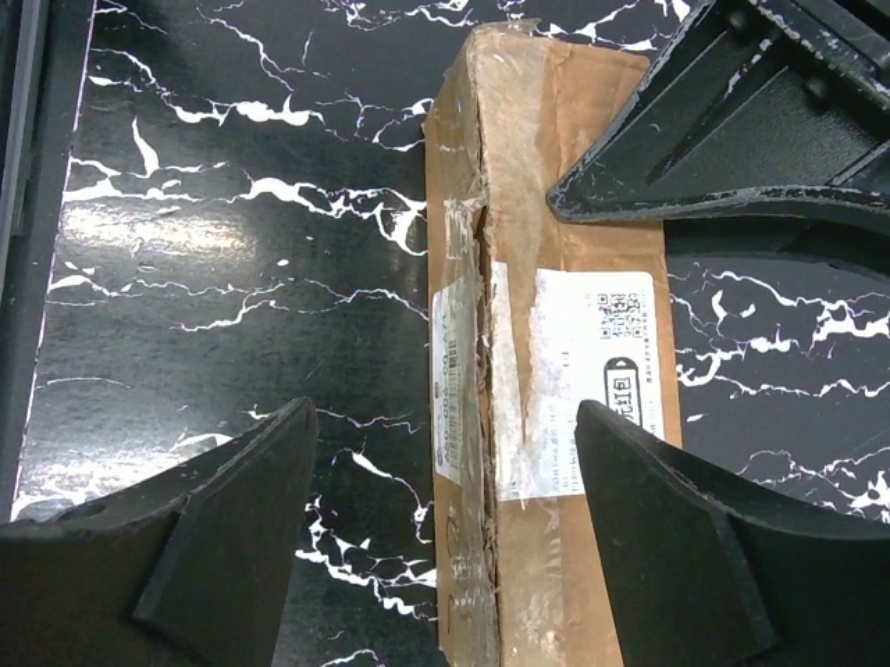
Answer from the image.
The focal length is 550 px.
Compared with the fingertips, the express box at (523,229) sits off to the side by 2.6 cm right.
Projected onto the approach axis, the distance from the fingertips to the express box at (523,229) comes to 6.4 cm.
